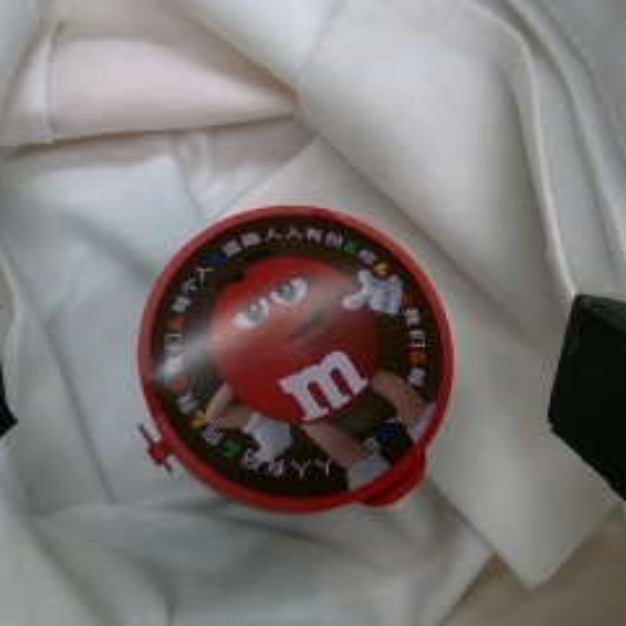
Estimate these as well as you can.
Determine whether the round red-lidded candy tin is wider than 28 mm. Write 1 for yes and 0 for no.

1

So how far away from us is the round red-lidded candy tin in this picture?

114 mm

